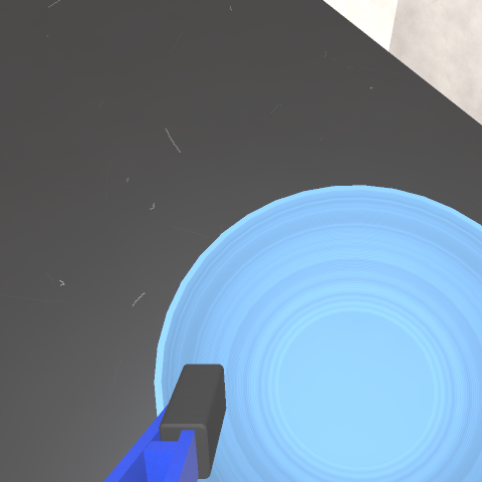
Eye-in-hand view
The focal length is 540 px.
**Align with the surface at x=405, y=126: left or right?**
Should be right.

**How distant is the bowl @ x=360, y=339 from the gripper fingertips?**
About 16.8 centimetres straight-line.

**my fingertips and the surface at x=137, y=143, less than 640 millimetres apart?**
yes

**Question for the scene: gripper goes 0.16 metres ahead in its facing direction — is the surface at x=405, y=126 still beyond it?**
yes

